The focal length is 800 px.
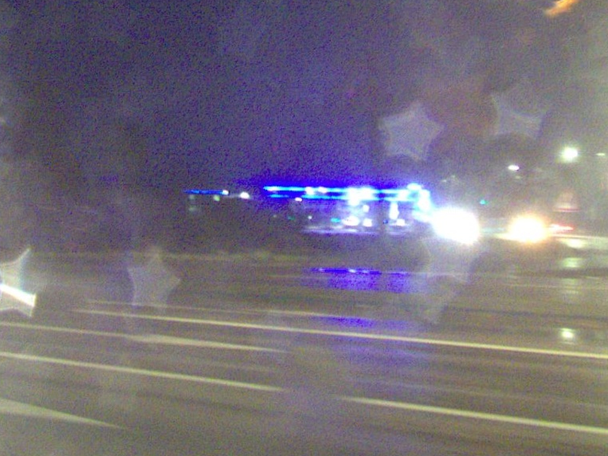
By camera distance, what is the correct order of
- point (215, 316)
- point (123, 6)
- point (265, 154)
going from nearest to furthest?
point (123, 6)
point (215, 316)
point (265, 154)

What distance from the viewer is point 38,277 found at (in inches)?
662

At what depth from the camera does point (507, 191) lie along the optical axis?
131 ft

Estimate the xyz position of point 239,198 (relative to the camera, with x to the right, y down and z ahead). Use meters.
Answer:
(-2.92, -1.26, 35.46)

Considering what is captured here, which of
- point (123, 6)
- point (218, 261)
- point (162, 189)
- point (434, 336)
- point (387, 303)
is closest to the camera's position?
point (123, 6)

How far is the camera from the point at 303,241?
1385 inches

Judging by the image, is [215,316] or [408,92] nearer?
[215,316]

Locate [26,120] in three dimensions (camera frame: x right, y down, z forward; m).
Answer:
(-16.26, -6.12, 44.72)

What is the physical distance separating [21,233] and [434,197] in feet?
66.7

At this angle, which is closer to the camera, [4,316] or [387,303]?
[4,316]

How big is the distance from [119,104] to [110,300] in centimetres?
3326

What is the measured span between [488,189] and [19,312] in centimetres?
3155

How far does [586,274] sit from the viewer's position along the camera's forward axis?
25.4m

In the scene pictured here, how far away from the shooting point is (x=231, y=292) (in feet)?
46.8

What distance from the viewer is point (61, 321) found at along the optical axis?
33.5 feet

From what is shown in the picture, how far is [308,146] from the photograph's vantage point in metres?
67.5

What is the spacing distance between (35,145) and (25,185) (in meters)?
2.34

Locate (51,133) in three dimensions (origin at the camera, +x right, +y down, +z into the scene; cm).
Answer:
(-1491, -541, 4532)

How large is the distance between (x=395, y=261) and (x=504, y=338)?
21.1 m

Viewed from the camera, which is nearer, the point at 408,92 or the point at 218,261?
the point at 218,261

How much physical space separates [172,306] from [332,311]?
2618mm

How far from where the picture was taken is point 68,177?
126ft

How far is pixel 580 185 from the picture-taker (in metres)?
25.5
